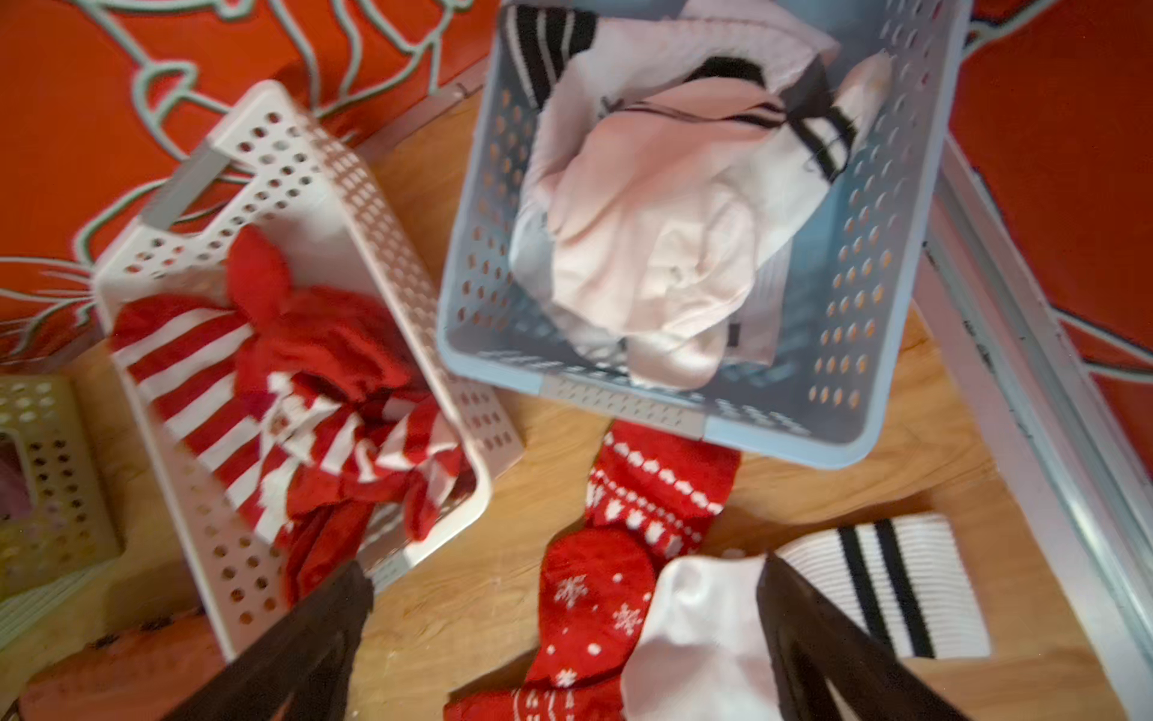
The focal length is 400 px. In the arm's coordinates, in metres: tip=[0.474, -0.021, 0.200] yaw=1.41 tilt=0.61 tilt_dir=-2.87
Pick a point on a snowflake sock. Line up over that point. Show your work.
Snowflake sock: pixel (658, 476)
Going straight down, the gripper lands at: (640, 461)
Error right in the picture ≈ 0.011 m
Error up in the picture ≈ -0.009 m
Picture right, in the arm's axes = (cos(yaw), sin(yaw)) = (cos(1.41), sin(1.41)) = (0.160, 0.987)
Picture up, in the arm's axes = (-sin(yaw), cos(yaw)) = (-0.987, 0.160)
Move = error right × picture right + error up × picture up = 0.011 × (0.160, 0.987) + (-0.009) × (-0.987, 0.160) = (0.011, 0.009) m
Target = tip + move = (0.474, -0.021) + (0.011, 0.009) = (0.485, -0.012) m
Length of the move = √(0.011² + 0.009²) = 0.014 m
Lined up before moving (within 0.02 m)? 0.014 < 0.02, so yes
